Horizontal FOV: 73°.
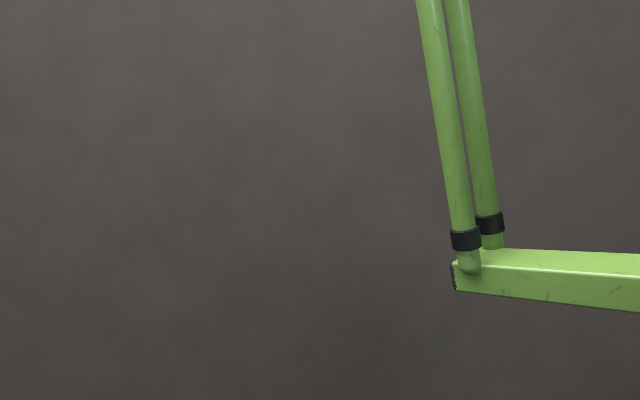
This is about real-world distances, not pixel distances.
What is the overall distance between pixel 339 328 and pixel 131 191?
63.1 centimetres

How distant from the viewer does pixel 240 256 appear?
43.45 inches

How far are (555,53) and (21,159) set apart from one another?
1317mm

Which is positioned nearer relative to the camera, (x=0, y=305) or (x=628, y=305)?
(x=628, y=305)

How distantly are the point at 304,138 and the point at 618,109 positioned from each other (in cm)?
76.1

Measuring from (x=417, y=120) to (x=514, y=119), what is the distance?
23.5cm

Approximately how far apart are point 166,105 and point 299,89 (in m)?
0.324

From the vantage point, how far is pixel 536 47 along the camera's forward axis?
102.9 centimetres

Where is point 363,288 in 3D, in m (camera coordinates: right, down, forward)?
(0.112, 0.227, 1.115)

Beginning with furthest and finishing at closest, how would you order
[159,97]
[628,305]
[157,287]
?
[157,287], [159,97], [628,305]

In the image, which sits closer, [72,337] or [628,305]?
[628,305]

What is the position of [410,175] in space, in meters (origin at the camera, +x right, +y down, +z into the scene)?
(0.223, -0.060, 1.073)

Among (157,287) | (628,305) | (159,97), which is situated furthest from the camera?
(157,287)

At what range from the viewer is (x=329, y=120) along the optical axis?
105.5cm

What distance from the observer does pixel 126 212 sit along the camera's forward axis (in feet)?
3.570

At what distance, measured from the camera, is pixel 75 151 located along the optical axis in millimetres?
1067

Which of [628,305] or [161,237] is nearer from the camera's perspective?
[628,305]

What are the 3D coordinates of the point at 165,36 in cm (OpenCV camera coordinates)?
(-36.5, -38.6, 102.8)

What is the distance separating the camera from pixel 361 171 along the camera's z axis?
107.2 cm

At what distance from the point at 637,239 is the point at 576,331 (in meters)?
0.279

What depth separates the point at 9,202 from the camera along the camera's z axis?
42.73 inches

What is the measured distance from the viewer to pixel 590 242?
3.597ft

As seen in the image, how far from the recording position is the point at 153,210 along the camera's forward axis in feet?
3.567
